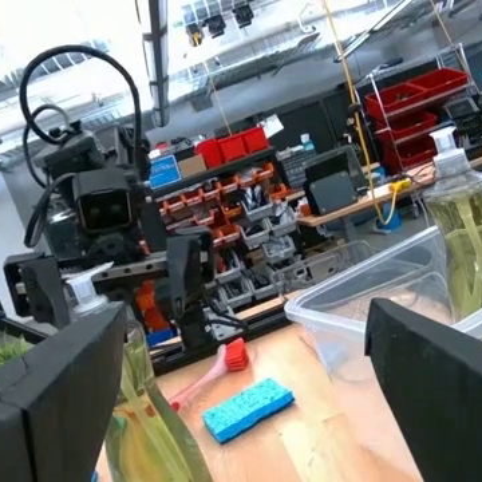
**Fingers closer to the bottle at pixel 455,201 or the blue sponge?**
bottle

